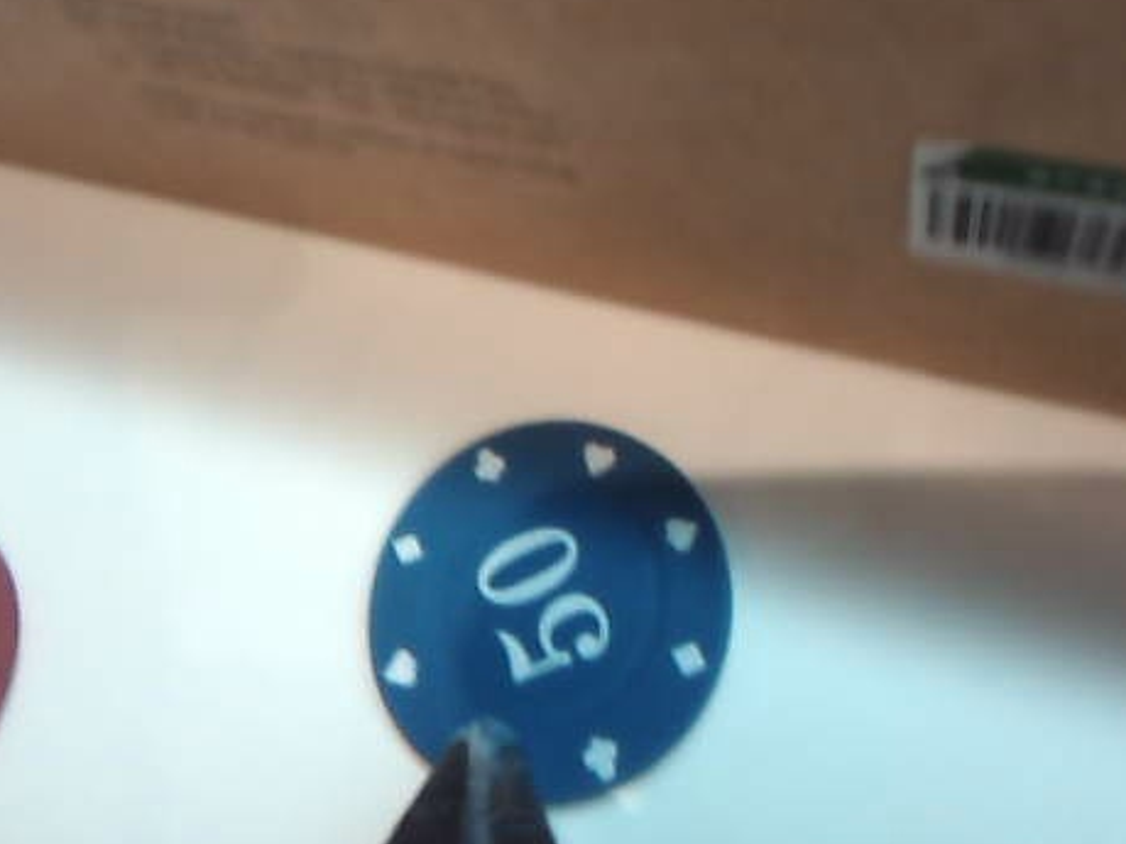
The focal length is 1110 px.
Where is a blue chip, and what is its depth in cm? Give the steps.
Position in the image: (554, 578)
Endpoints: (384, 546), (721, 665)
Span in the image = √((721 − 384)² + (665 − 546)²) = 357 px
Actual span ≈ 3.9 cm
Distance = focal length × actual span ÷ span in the image = 1110 × 3.9 ÷ 357 = 12.1 cm
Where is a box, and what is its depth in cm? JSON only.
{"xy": [657, 23], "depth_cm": 8.2}
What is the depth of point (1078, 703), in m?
0.10
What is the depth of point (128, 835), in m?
0.12
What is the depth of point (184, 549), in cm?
12.9
